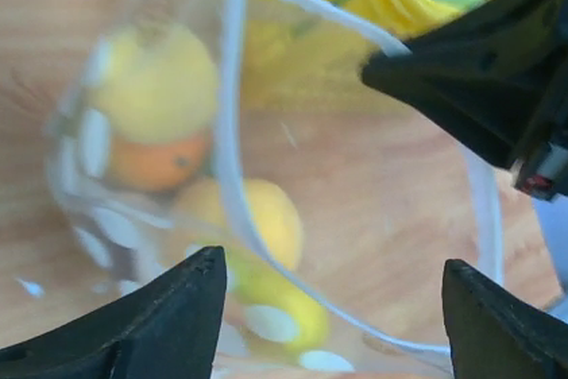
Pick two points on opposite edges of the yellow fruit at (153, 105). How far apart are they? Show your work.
Real size ≈ 4.5 cm
Endpoints: (153, 43), (153, 143)
Apparent size = 143 - 43 = 100 px
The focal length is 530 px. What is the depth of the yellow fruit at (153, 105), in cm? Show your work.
Distance from the camera = focal length · real size / apparent size = 530 · 4.5 / 100 = 23.9 cm
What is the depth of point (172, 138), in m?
0.249
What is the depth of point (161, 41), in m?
0.233
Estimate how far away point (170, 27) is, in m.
0.233
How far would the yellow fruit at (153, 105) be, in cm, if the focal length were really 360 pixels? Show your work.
Distance from the camera = focal length · real size / apparent size = 360 · 4.5 / 100 = 16.2 cm
